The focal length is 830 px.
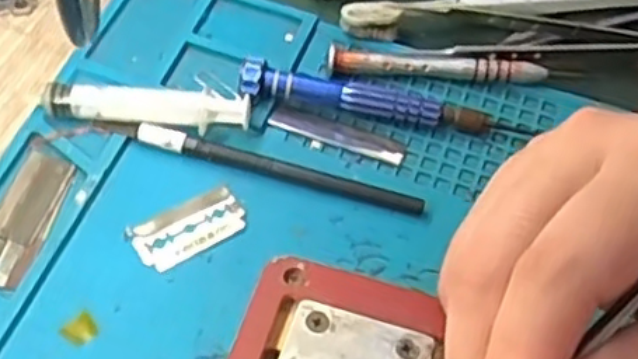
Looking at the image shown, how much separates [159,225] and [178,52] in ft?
0.29

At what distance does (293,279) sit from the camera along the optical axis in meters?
0.24

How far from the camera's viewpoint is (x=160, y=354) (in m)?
0.29

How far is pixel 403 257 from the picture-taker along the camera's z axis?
0.31 m

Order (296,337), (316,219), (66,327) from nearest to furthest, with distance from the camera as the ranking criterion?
1. (296,337)
2. (66,327)
3. (316,219)

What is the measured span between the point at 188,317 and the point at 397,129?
11.8cm

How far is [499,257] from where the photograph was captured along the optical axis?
194mm

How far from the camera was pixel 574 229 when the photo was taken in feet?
0.61

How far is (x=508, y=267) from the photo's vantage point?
19.2cm

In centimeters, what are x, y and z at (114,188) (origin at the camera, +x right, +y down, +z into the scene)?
(-8.0, 0.4, 32.4)

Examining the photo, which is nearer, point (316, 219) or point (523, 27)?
point (316, 219)

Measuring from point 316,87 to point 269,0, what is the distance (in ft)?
0.20

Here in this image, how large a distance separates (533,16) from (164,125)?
0.564 feet

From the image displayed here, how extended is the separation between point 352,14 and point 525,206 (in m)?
0.19

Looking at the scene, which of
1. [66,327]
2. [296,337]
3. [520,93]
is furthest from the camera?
[520,93]

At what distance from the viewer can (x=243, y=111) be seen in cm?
33.5

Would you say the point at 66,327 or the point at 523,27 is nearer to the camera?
the point at 66,327

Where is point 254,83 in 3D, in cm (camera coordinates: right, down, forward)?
(-2.6, -3.8, 34.2)

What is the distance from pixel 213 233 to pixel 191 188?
23mm

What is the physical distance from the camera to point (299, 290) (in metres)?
0.24

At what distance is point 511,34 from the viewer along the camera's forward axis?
1.251 feet

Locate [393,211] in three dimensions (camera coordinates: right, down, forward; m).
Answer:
(0.029, 0.013, 0.325)
